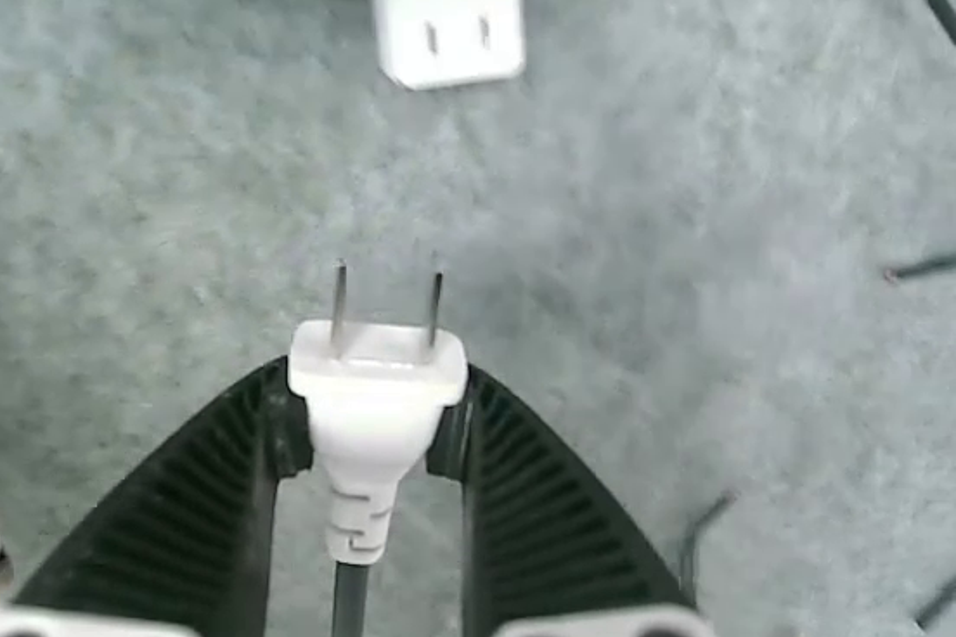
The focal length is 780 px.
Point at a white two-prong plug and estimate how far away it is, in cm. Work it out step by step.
Pixel: (376, 383)
Endpoints: (311, 425), (463, 389)
Size in the image = √((463 − 311)² + (425 − 389)²) = 156 px
Physical size ≈ 2.4 cm
Depth = focal length × physical size / size in the image = 780 × 2.4 / 156 = 12.0 cm
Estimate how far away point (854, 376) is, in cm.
24.4
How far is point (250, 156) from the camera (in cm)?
18.9
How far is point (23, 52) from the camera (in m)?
0.172
